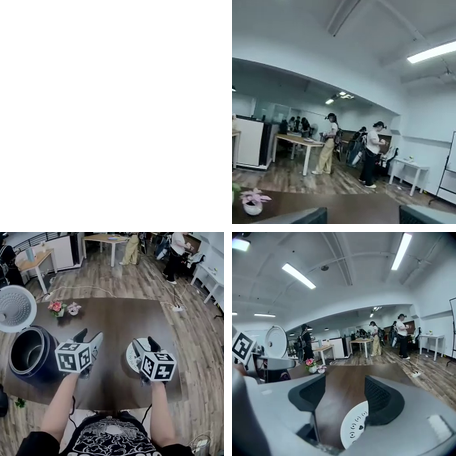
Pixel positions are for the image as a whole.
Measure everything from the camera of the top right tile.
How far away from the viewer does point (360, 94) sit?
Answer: I'd estimate 3.125 meters.
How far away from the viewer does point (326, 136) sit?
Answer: I'd estimate 2.869 meters.
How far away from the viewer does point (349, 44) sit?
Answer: I'd estimate 3.088 meters.
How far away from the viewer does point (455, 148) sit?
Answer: I'd estimate 1.900 meters.
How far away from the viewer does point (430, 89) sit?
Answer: I'd estimate 3.050 meters.
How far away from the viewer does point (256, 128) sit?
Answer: I'd estimate 2.160 meters.
